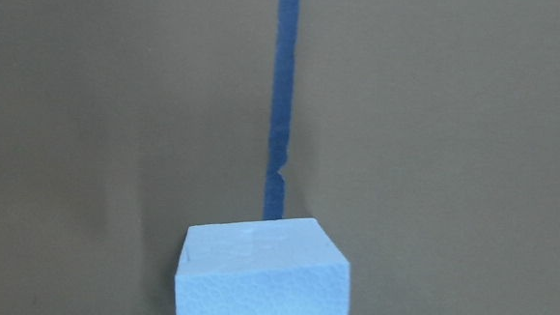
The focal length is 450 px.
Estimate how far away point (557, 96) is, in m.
0.227
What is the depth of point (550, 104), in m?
0.227
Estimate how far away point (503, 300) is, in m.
0.230
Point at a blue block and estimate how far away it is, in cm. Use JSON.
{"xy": [266, 279], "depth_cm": 15.9}
